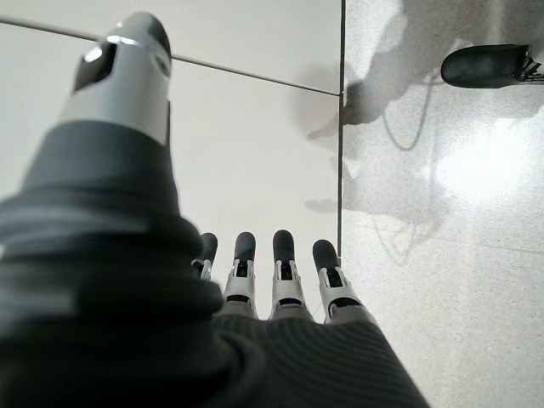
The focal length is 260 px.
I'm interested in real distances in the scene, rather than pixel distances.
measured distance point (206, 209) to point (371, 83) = 0.514 metres
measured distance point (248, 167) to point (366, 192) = 0.431 metres
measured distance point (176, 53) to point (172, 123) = 0.055 metres
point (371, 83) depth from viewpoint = 0.582 metres
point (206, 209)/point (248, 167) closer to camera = point (206, 209)
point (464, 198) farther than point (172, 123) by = 0.330 metres
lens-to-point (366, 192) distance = 0.627 metres
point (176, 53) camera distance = 0.213 metres
